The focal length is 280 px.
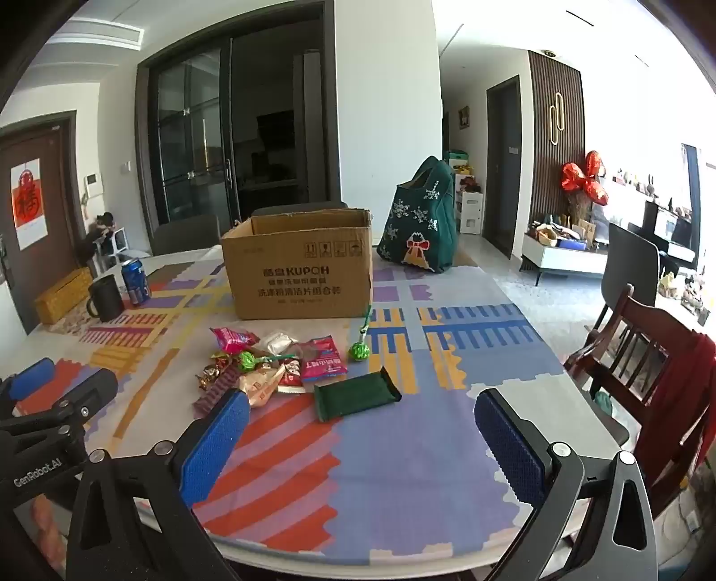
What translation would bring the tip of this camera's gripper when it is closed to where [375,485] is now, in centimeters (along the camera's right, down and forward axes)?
(1.1, 11.8, 7.5)

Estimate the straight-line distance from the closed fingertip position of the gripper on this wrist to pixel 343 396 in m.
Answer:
0.173

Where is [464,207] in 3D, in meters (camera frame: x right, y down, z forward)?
(1.364, -1.348, 3.340)

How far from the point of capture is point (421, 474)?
211 millimetres

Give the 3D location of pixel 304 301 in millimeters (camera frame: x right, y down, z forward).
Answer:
(-91, -9, 424)

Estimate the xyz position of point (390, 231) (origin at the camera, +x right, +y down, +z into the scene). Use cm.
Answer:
(6.3, -16.8, 58.5)

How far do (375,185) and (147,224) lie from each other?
5.660 ft

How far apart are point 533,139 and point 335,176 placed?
6.284 ft

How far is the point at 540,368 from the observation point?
1.029 ft

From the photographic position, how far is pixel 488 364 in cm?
33.3

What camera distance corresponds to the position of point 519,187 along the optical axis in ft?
7.563

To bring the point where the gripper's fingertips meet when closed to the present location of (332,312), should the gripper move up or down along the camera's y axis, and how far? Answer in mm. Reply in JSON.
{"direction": "up", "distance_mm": 29}

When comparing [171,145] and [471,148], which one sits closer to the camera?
[171,145]

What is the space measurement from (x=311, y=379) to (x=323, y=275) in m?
0.159

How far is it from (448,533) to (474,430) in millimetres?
115

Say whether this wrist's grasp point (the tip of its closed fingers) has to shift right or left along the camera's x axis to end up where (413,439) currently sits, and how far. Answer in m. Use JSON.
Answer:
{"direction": "right", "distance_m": 0.049}

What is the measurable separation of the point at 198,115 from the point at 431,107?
1532mm

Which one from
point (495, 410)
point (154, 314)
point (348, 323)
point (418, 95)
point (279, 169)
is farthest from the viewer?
point (279, 169)

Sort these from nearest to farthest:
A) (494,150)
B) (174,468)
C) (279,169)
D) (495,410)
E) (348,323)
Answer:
1. (174,468)
2. (495,410)
3. (348,323)
4. (494,150)
5. (279,169)

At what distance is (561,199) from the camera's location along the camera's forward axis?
201.1 cm

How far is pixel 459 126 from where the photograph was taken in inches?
138.54

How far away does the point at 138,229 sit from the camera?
62.34 inches

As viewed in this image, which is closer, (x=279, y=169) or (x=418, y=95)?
(x=418, y=95)

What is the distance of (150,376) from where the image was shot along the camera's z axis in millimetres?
316

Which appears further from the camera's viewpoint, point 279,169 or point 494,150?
point 279,169

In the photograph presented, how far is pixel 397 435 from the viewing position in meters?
0.253

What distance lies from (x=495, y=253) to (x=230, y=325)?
120.72 inches
